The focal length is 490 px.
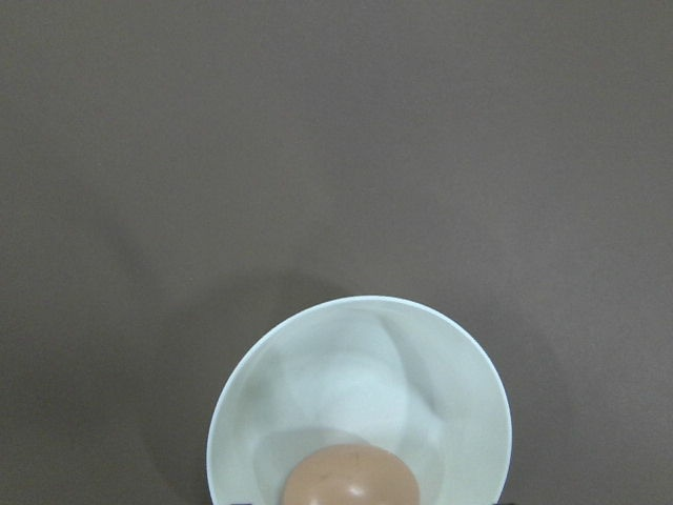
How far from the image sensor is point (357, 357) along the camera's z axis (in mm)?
229

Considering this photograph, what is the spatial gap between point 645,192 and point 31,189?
292 mm

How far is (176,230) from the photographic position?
21.6cm

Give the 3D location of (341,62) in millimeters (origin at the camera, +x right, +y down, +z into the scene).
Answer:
(2, -88, 224)

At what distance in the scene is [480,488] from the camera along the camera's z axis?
203 mm

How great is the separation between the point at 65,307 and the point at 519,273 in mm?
210

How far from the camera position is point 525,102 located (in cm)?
23.9

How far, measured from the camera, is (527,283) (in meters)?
0.24

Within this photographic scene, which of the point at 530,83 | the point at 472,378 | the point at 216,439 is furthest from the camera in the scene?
the point at 530,83

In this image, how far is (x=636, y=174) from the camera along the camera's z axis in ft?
0.82

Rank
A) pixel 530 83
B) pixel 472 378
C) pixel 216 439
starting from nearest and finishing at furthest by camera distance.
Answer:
pixel 216 439
pixel 472 378
pixel 530 83

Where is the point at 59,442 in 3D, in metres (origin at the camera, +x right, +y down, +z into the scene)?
(-0.120, 0.081, 0.211)

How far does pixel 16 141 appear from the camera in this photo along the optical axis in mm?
204

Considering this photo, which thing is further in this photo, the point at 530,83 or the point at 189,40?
the point at 530,83

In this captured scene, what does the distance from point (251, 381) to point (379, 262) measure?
0.260 ft

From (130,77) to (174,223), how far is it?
0.07m

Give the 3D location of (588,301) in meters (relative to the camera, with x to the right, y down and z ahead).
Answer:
(0.128, 0.023, 0.249)

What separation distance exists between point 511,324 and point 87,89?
222 millimetres

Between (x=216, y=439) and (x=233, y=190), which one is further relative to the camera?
(x=233, y=190)

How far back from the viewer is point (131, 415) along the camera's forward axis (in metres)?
0.22

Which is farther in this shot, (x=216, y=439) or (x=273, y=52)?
(x=273, y=52)

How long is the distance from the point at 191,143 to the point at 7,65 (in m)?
0.08

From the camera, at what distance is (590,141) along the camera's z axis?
0.805 feet
